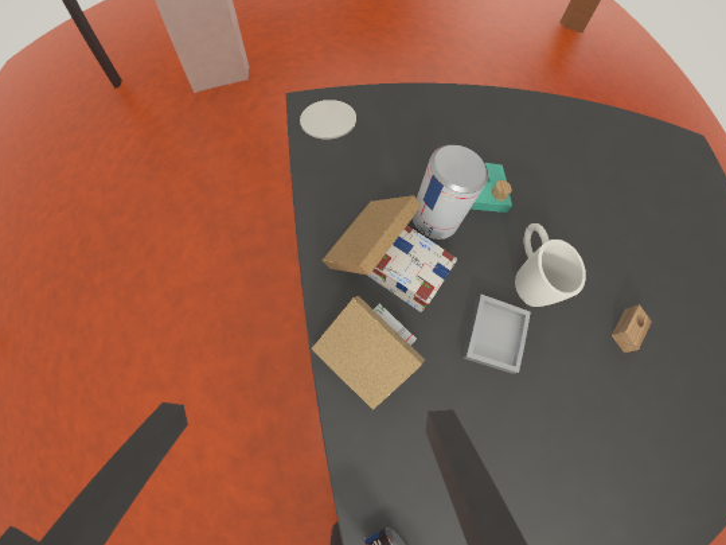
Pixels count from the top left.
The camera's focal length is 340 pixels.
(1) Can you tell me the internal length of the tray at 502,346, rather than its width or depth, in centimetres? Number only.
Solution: 6.8
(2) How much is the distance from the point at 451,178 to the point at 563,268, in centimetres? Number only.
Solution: 20.8
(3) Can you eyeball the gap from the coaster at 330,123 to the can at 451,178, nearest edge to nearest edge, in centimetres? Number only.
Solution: 16.1
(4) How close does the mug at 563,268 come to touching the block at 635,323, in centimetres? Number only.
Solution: 12.4
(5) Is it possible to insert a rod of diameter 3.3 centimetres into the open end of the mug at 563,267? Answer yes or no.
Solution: yes
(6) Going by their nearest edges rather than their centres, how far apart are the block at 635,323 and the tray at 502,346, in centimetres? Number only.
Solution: 16.5
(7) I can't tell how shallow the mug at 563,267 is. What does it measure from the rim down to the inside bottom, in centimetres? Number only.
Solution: 7.1
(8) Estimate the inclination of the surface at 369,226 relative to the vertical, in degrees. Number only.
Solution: 39
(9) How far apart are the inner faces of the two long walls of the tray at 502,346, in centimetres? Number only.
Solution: 6.1
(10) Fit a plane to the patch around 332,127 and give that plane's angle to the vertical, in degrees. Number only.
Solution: 90
